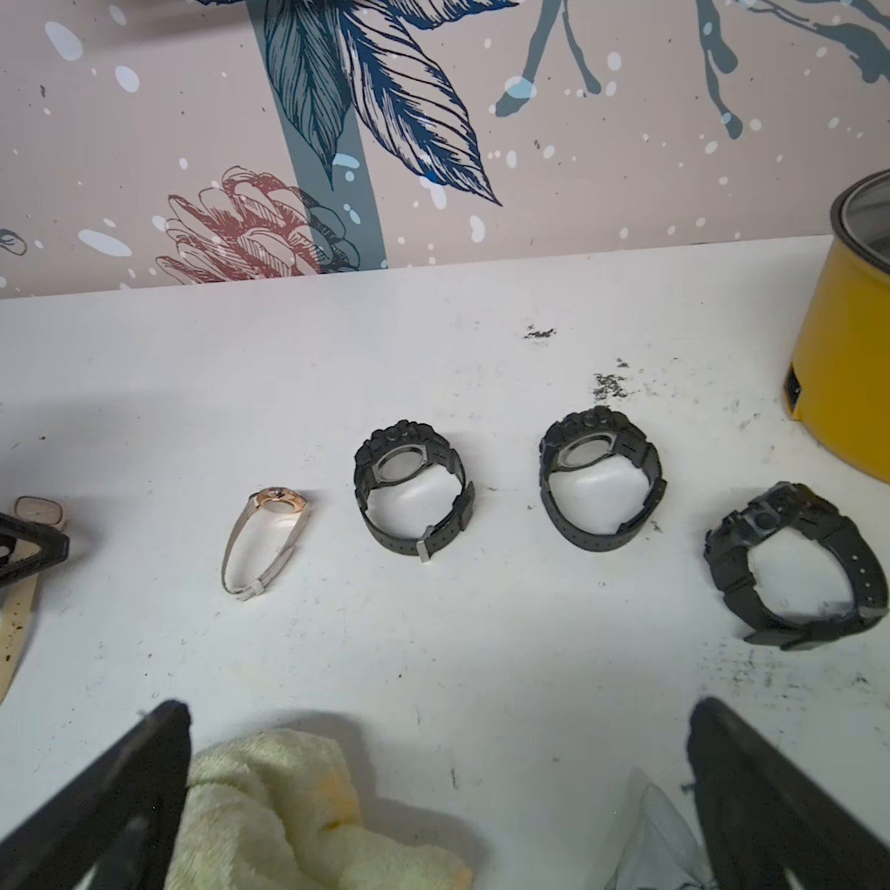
Should a planner that only sees the left half of the picture be able to grasp the watch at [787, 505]?
Answer:
No.
A stop to keep the watch from being shoved away by the gripper should go on which side of the watch, left or right, in the camera's view?
Answer:
Right.
